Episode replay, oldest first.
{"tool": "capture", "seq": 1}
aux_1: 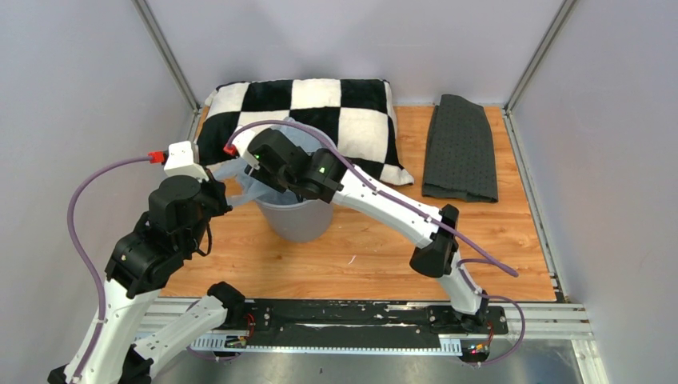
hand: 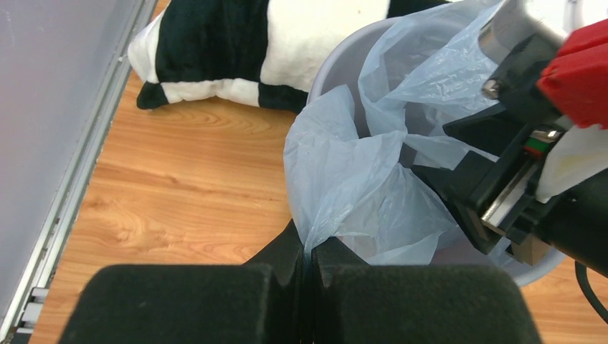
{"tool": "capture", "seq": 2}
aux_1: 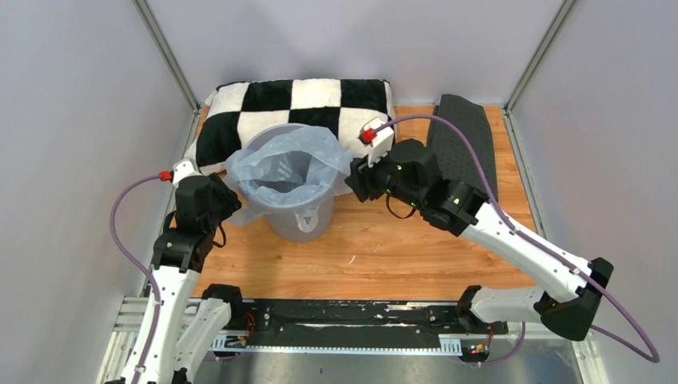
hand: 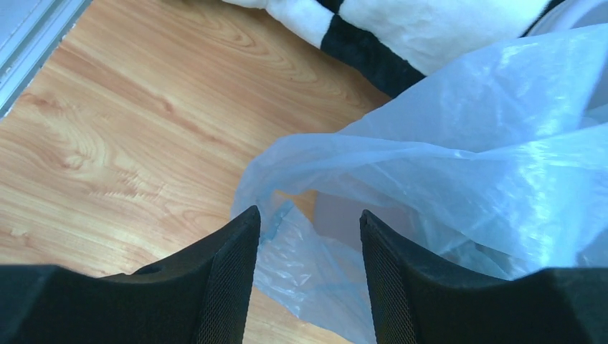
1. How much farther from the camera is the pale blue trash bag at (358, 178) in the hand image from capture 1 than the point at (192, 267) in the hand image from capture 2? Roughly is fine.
5 centimetres
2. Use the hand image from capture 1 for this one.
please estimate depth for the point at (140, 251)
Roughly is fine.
42 centimetres
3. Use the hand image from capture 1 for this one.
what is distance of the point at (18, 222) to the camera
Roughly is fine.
41 centimetres
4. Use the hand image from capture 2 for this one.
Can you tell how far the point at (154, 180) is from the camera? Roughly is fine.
31 centimetres
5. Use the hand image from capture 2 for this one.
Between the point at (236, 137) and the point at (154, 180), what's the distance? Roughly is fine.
9 centimetres
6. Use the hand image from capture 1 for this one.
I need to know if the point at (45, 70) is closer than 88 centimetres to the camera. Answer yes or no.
yes
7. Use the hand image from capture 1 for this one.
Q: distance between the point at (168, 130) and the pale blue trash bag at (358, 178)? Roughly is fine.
44 centimetres
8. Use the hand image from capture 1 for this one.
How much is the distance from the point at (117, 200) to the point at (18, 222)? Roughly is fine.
12 centimetres
